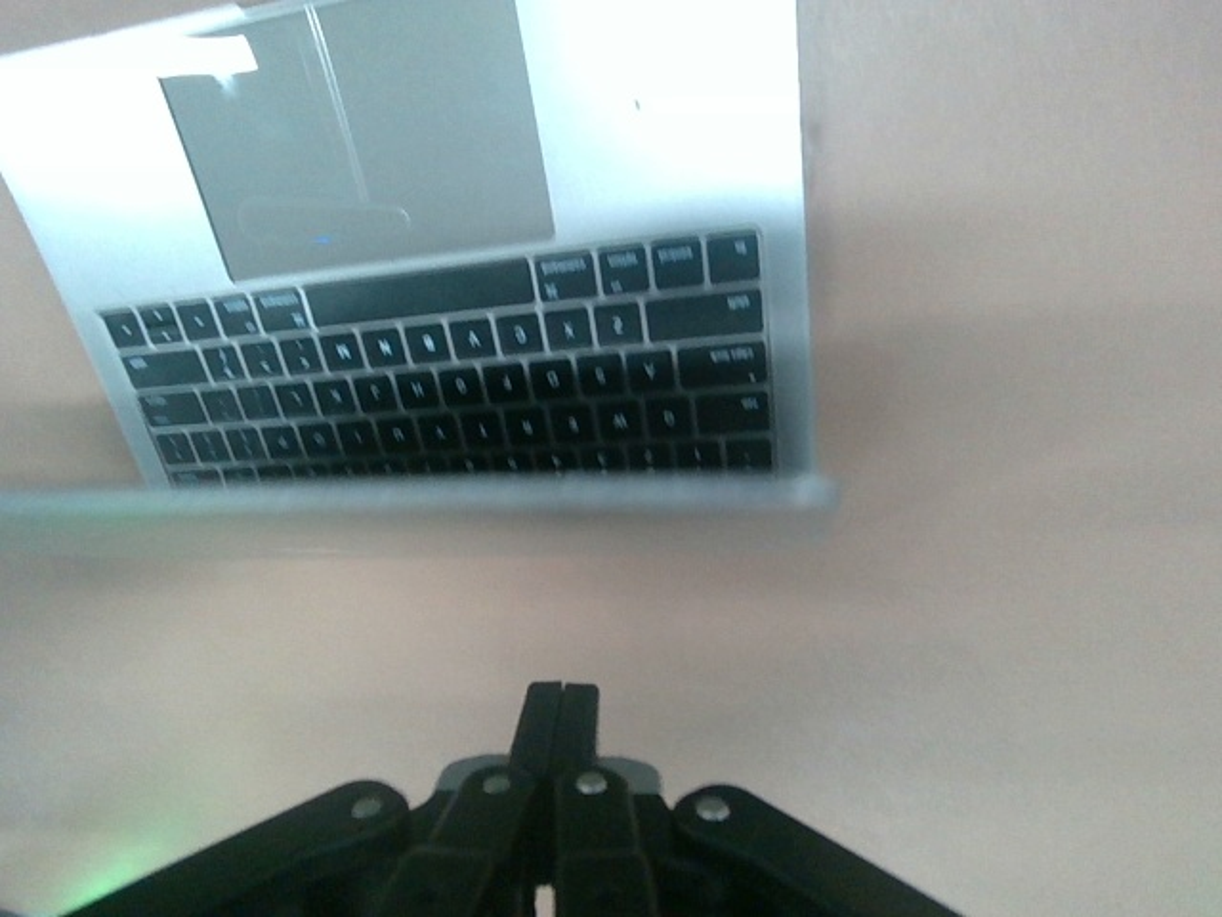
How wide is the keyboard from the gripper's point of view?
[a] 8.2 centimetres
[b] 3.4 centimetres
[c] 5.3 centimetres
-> [a] 8.2 centimetres
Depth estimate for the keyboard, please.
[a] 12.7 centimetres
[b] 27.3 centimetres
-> [b] 27.3 centimetres
